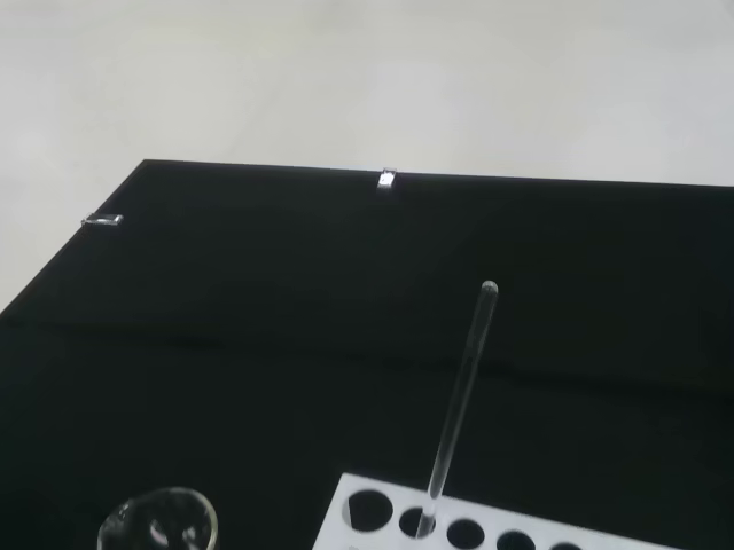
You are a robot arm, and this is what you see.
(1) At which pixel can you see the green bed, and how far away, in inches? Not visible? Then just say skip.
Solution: skip
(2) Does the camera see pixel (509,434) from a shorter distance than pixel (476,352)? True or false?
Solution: false
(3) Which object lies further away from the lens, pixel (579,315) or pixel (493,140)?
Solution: pixel (493,140)
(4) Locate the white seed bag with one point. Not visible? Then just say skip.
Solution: skip
